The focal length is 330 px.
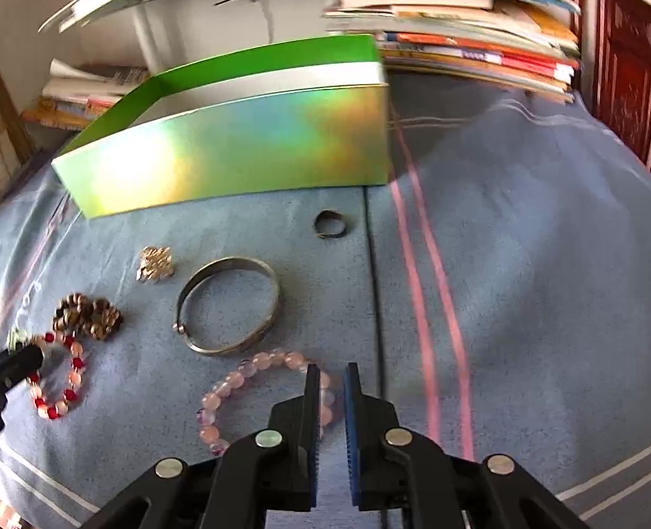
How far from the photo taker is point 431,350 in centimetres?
13.5

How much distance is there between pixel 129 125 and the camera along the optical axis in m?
0.30

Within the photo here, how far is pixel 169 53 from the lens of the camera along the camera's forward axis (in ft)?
1.70

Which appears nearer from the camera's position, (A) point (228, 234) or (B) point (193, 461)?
(B) point (193, 461)

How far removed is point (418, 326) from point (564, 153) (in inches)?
9.05

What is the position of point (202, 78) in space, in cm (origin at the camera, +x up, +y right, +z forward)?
(22.6, -14.7, 33.2)

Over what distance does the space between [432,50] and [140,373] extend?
1.388 ft

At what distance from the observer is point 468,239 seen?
6.87 inches

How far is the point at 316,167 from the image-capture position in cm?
20.7

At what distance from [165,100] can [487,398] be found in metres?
0.44

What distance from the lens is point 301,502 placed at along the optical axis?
61 mm

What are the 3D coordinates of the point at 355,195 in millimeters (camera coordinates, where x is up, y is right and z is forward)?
(45, 19, 211)

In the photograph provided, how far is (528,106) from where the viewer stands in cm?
27.8

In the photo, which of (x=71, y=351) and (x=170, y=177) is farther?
(x=170, y=177)

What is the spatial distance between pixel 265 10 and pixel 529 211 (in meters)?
0.57

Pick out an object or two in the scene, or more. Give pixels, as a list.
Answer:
- pink bead bracelet (253, 382)

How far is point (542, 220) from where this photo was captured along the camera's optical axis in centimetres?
17.7

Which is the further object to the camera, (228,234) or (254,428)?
(228,234)
